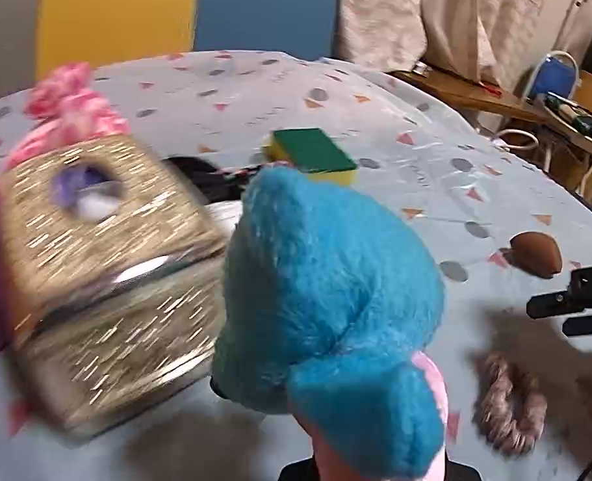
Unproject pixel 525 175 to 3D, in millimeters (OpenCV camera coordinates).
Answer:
(401, -136, 630)

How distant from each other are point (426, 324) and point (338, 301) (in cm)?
2.4

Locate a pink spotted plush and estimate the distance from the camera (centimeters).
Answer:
(69, 113), 26.3 centimeters

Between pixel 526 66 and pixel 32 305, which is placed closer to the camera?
pixel 32 305

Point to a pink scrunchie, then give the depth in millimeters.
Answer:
(511,406), 228 millimeters

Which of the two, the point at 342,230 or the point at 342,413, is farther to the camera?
the point at 342,230

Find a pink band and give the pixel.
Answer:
[513,437]

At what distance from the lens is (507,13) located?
1.196 metres

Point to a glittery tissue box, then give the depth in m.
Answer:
(102, 274), 0.163 m

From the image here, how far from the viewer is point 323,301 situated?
8.1cm

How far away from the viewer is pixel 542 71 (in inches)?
62.96

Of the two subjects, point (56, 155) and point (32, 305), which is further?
point (56, 155)

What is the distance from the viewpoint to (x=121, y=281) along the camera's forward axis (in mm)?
166

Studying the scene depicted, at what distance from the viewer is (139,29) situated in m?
0.799

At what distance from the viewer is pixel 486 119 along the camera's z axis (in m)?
1.233

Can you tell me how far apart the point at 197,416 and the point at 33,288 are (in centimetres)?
12.4

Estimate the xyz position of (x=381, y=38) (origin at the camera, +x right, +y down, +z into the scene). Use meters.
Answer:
(0.215, -0.605, 1.052)

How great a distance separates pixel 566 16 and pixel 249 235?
2.282 m

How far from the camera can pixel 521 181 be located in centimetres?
60.0

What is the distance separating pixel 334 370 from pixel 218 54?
0.871 metres

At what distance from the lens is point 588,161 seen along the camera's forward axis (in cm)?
166.7
